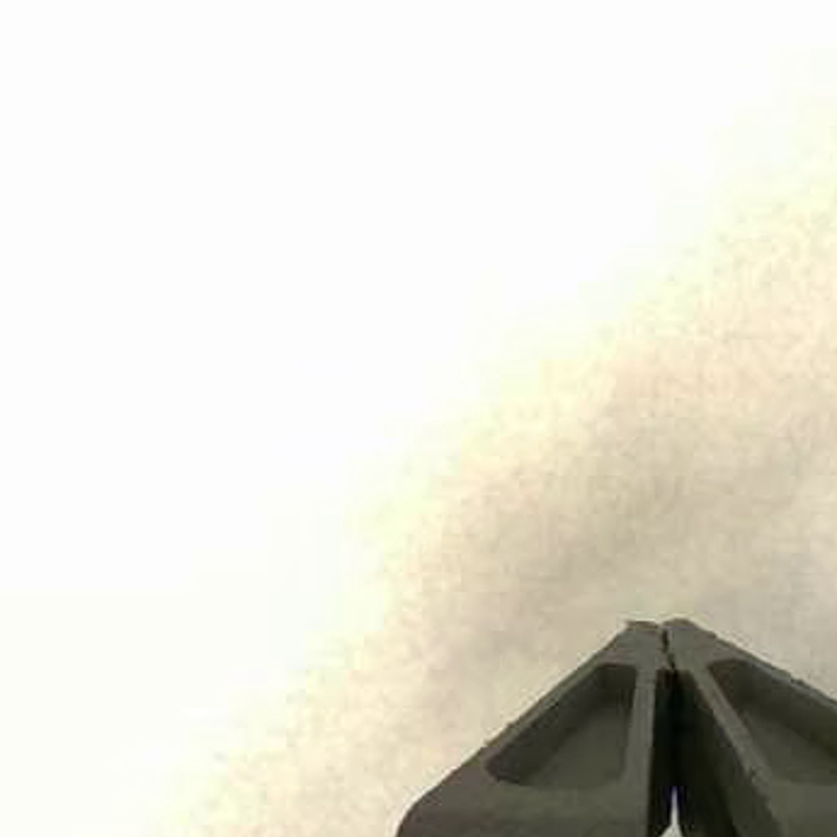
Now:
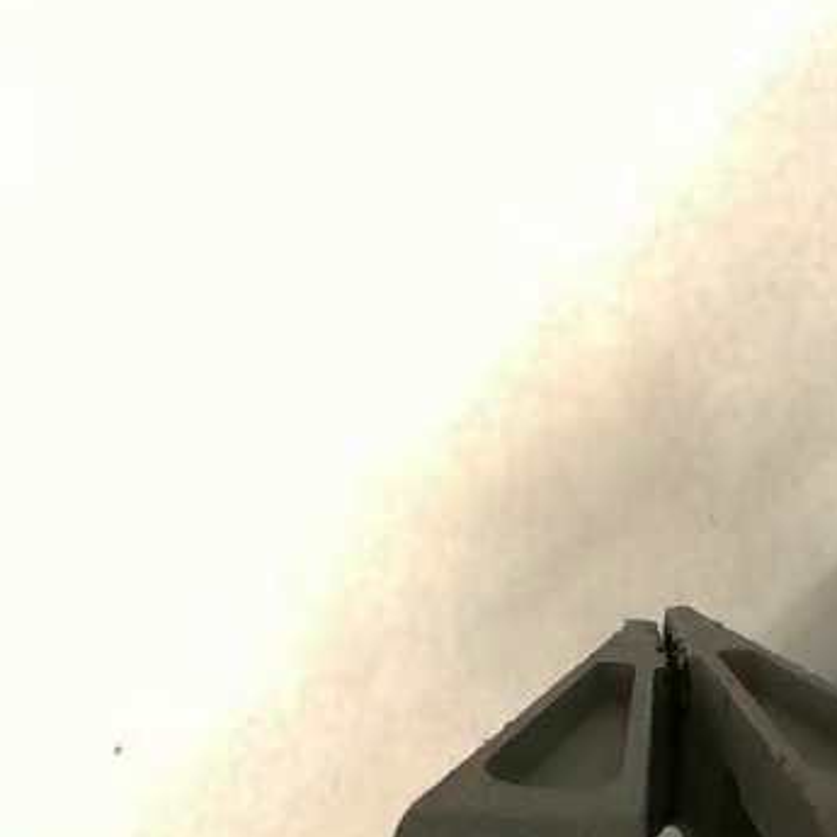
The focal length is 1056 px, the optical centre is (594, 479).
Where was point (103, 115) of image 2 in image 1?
[118, 352]
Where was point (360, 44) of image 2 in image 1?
[386, 305]
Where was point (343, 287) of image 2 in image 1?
[355, 549]
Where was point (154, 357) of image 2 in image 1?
[155, 603]
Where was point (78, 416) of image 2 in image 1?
[72, 655]
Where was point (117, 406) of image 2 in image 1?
[114, 649]
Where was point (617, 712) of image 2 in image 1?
on the gripper
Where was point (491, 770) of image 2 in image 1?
on the gripper
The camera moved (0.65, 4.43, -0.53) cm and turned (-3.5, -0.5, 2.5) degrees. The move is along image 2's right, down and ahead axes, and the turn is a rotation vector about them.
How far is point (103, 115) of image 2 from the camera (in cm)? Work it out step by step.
Same point in image 1: (118, 352)
Lens distortion: small
With the camera's turn undone = (118, 352) rotated by (3.5, 0.5, -2.5) degrees = (118, 308)
Parallax in y = 308 - 115 = 193 px
Pixels from centre = 308 - 479 = -171 px
Depth = (focal length · move down - pixels from centre · move ahead) / parallax = (1056 · 4.43 - (-171) · (-0.53)) / 193 = (4678.08 - 90.63) / 193 = 4587.45 / 193 = 23.8 cm
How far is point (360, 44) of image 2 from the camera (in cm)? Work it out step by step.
Same point in image 1: (386, 305)
Lens distortion: small
With the camera's turn undone = (386, 305) rotated by (3.5, 0.5, -2.5) degrees = (384, 248)
Parallax in y = 248 - 44 = 204 px
Pixels from centre = 248 - 479 = -231 px
Depth = (focal length · move down - pixels from centre · move ahead) / parallax = (1056 · 4.43 - (-231) · (-0.53)) / 204 = (4678.08 - 122.43) / 204 = 4555.65 / 204 = 22.3 cm
